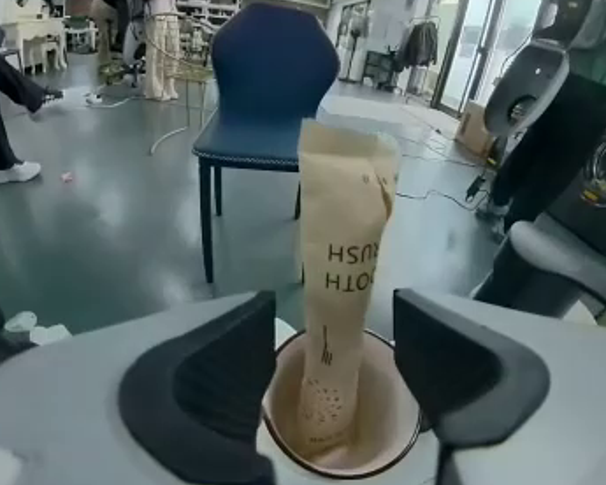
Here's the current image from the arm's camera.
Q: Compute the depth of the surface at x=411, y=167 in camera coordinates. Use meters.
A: Looking through the camera, the surface at x=411, y=167 is about 1.760 m away.
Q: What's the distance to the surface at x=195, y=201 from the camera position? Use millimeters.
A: The z-distance from the camera to the surface at x=195, y=201 is 1135 mm.
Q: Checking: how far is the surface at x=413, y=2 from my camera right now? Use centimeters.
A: Relative to the camera, the surface at x=413, y=2 sits at a depth of 329.1 cm.
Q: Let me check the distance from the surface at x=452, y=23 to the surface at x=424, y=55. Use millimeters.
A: Between the surface at x=452, y=23 and the surface at x=424, y=55, the distance is 779 mm.
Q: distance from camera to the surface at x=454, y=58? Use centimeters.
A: The z-distance from the camera to the surface at x=454, y=58 is 315.7 cm.
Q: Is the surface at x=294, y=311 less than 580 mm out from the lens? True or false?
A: False.
